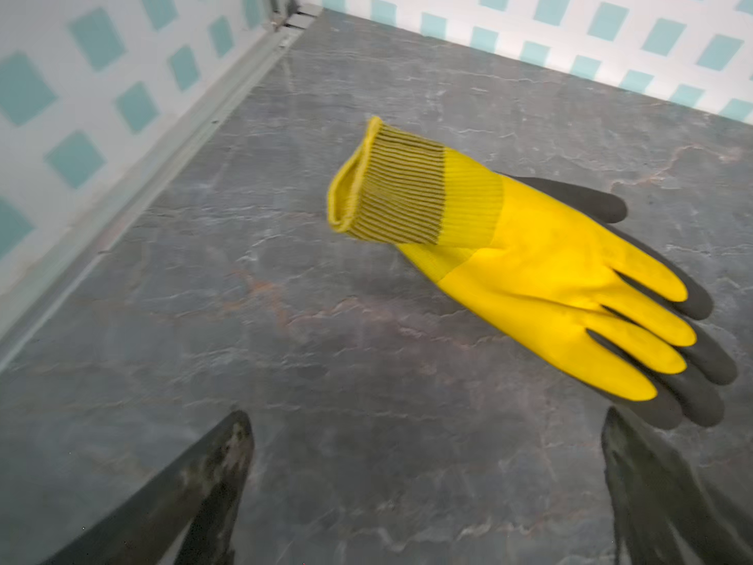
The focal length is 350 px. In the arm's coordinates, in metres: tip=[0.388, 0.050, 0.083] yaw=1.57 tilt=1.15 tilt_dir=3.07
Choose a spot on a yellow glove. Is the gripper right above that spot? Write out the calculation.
Yellow glove: at (517, 255)
Spot straight below the gripper: (403, 479)
Error right in the image ≈ 0.058 m
Error up in the image ≈ 0.097 m
Image right, in the arm's axes = (cos(yaw), sin(yaw)) = (cos(1.57), sin(1.57)) = (0.001, 1.000)
Image up, in the arm's axes = (-sin(yaw), cos(yaw)) = (-1.000, 0.001)
Move = error right * image right + error up * image up = 0.058 * (0.001, 1.000) + 0.097 * (-1.000, 0.001) = (-0.097, 0.058) m
Goal = tip + move = (0.388, 0.050) + (-0.097, 0.058) = (0.291, 0.108) m
Length of the move = sqrt((-0.097)^2 + 0.058^2) = 0.113 m
Lined up (within 0.02 m)? 0.113 >= 0.02, so no
